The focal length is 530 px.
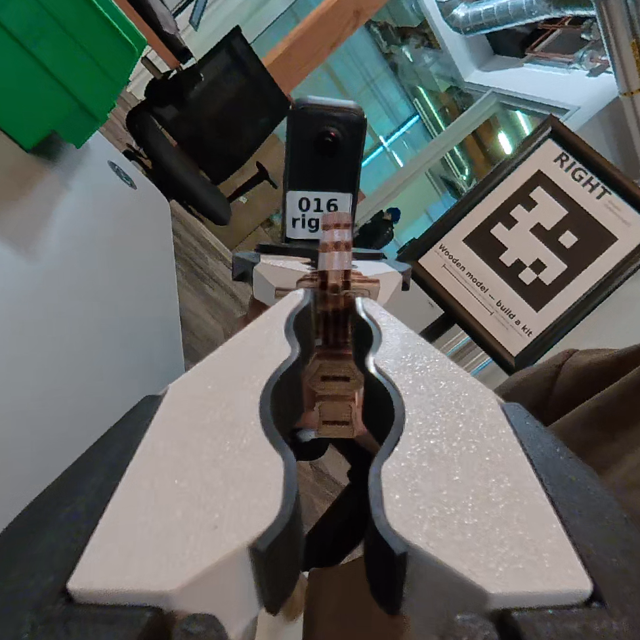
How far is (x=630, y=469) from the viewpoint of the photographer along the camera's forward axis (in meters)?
0.30

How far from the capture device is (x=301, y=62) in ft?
8.91

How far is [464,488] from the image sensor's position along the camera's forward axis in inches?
2.97

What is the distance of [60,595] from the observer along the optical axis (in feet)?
0.21

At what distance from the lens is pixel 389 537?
2.73 inches

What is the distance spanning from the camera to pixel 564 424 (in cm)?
35.4

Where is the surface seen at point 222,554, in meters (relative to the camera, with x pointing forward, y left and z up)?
(0.067, 0.012, -0.030)

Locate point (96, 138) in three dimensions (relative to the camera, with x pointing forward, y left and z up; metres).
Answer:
(0.562, 0.225, 0.182)

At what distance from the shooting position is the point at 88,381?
23.9 cm

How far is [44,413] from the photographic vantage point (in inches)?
7.96

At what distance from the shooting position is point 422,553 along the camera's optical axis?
0.218ft

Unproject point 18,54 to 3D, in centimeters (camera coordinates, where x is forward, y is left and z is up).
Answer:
(34.3, 18.3, 16.0)
